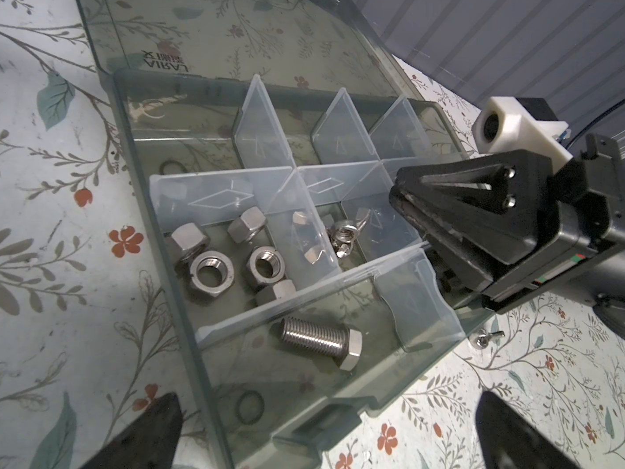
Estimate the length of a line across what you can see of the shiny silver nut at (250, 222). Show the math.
Real size ≈ 2.3 cm
Edges: (232, 238), (262, 213)
Size in the image = √((262 - 232)² + (238 - 213)²) = 39 px
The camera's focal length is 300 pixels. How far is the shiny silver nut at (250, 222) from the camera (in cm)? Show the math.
Distance = focal length × real size / size in the image = 300 × 2.3 / 39 = 17.7 cm
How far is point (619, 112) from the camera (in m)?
0.588
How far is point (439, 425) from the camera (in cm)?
22.1
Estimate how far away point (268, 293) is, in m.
0.169
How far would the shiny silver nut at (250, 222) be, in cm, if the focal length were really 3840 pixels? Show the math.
Distance = focal length × real size / size in the image = 3840 × 2.3 / 39 = 226.5 cm
